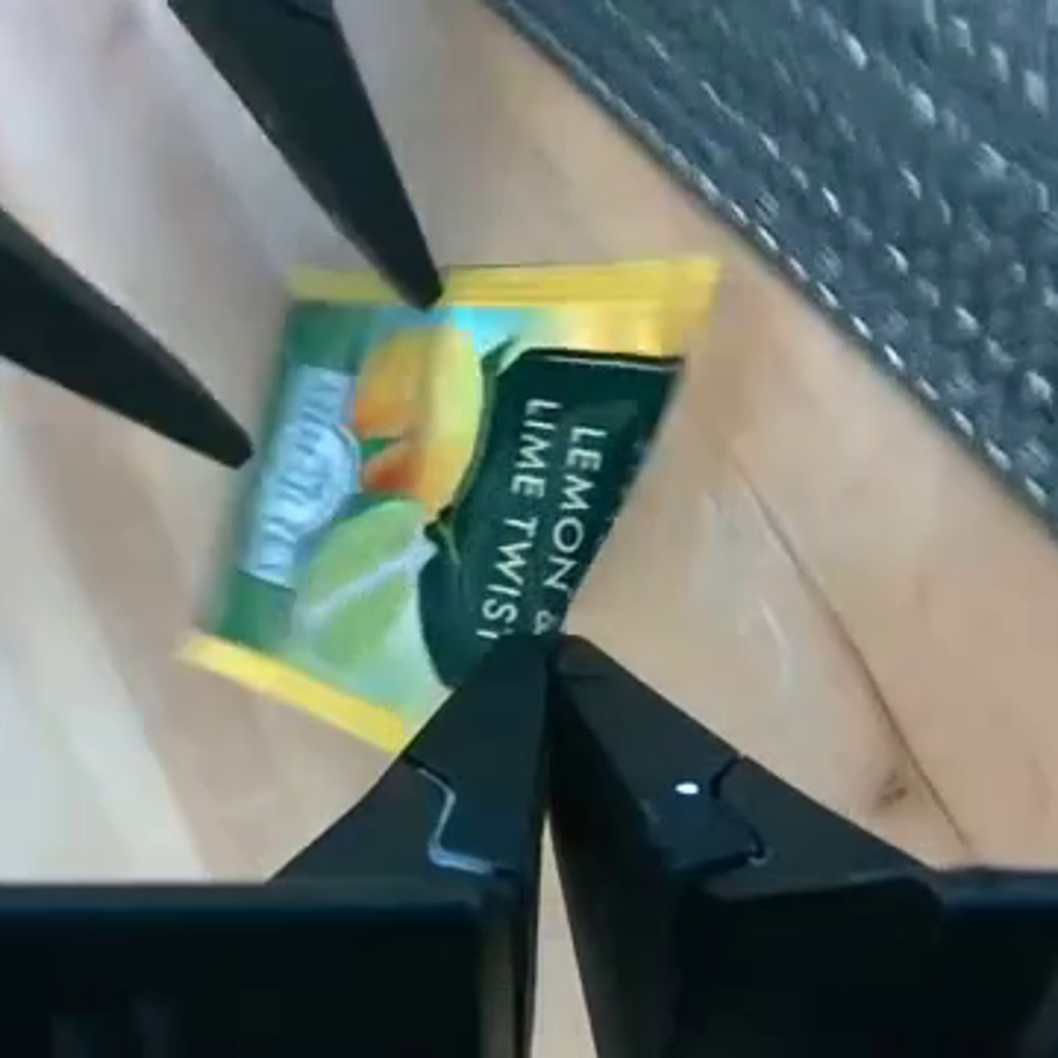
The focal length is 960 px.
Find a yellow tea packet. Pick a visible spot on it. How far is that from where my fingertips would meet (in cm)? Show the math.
Where the fingertips would meet: at (563, 689), depth ≈ 10.9 cm
Yellow tea packet: at (462, 421), depth ≈ 13.4 cm
Ahead = object depth - fingertip depth = 13.4 - 10.9 = 2.5 cm
Right of the fingertips ≈ -1.2 cm
Down from the fingertips ≈ -3.3 cm
Distance = √(ahead² + right² + down²) = √(2.5² + (-1.2)² + (-3.3)²) = 4.3 cm
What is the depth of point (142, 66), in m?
0.170
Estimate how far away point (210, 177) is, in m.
0.163
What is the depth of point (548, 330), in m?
0.128
